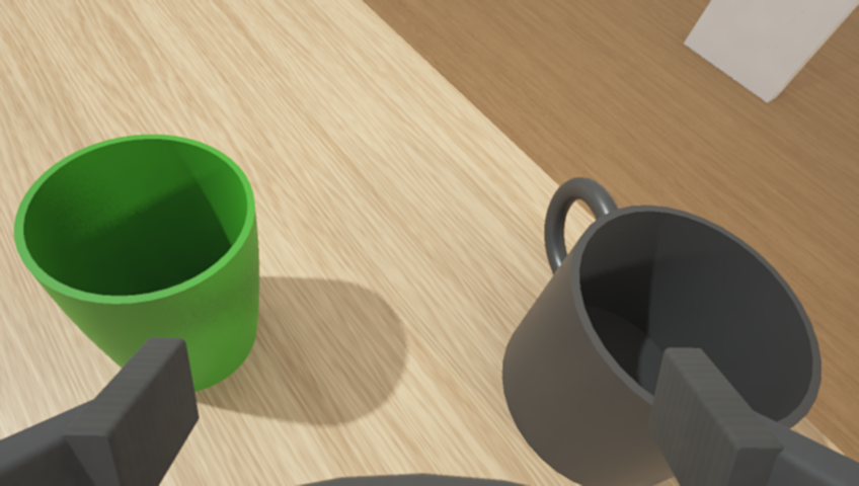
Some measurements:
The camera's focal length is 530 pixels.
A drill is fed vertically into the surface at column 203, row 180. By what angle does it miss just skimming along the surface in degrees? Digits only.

2

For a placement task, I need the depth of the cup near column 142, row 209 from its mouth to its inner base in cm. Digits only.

7.9

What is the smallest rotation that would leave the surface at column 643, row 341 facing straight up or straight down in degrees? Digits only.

1

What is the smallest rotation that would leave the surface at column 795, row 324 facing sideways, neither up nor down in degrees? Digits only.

0

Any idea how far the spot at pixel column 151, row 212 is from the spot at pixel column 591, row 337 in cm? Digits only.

16.3

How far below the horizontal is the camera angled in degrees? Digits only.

52

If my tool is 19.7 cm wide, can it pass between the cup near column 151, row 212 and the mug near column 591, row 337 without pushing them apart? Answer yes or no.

No

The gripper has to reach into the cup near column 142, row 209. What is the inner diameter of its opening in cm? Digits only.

5.9

